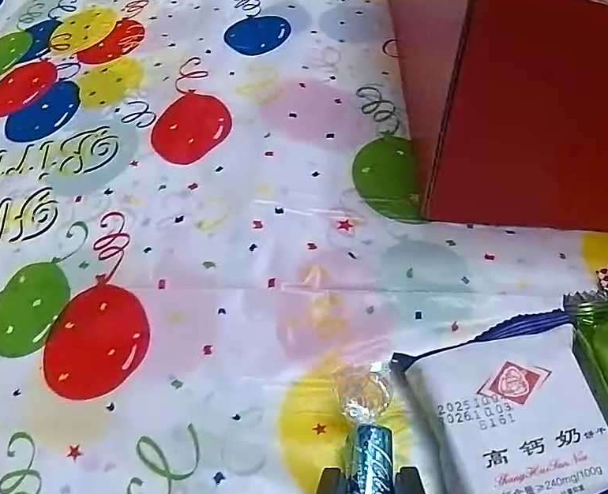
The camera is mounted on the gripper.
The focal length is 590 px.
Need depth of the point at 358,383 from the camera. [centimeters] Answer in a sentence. The camera is separated from the point at 358,383 by 19.1 centimeters.
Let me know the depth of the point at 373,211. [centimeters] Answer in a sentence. Measured from the camera, the point at 373,211 is 24.0 centimeters away.
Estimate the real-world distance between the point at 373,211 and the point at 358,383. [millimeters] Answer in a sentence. The direct distance between the point at 373,211 and the point at 358,383 works out to 78 millimeters.
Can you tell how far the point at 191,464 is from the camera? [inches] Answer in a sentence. The range from the camera to the point at 191,464 is 6.9 inches.
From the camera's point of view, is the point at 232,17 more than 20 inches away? no
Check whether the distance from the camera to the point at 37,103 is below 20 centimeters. no
